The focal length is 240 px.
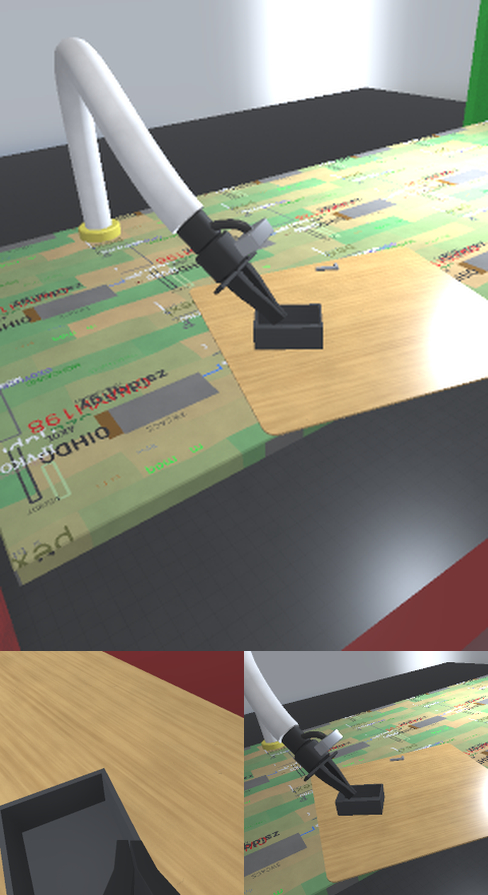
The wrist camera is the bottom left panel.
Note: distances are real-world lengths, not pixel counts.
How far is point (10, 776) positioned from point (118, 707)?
0.397 ft

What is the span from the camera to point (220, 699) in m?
0.574

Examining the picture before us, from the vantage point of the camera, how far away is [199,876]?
0.144 metres

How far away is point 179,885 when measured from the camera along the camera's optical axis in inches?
5.52

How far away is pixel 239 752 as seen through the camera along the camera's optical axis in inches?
7.86

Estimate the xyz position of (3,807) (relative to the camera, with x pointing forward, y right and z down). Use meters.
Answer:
(0.129, -0.068, 0.020)

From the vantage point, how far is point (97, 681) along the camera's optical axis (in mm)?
261

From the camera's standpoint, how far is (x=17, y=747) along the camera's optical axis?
0.676 feet

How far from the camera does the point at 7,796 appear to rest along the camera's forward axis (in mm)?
176

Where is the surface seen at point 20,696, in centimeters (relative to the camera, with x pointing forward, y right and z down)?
(24.9, -10.9, -8.3)

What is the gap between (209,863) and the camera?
0.148 meters

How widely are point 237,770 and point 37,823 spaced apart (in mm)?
153

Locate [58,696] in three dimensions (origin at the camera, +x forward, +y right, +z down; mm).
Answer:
(247, -68, -82)

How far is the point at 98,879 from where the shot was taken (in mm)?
139
